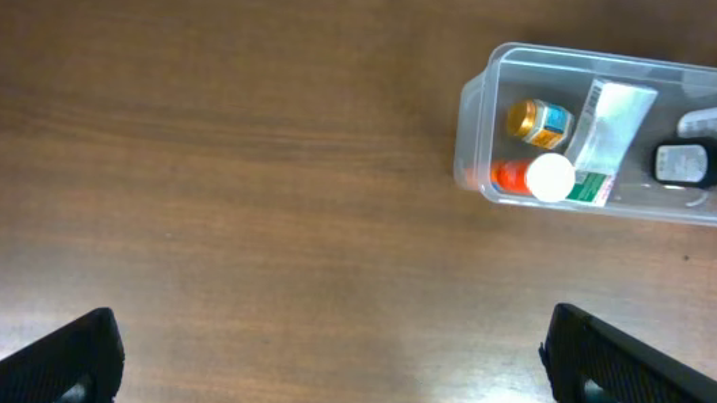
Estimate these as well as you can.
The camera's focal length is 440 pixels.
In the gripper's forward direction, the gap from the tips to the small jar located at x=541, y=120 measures 0.33 m.
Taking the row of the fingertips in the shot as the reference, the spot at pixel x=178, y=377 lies below it.
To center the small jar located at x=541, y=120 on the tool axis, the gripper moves 0.19 m to the right and 0.06 m down.
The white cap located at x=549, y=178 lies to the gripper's right.
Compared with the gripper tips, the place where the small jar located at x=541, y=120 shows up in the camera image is higher.
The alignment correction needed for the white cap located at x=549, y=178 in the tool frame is 0.15 m to the right and 0.07 m down.
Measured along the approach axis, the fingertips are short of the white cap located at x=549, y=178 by 0.21 m.
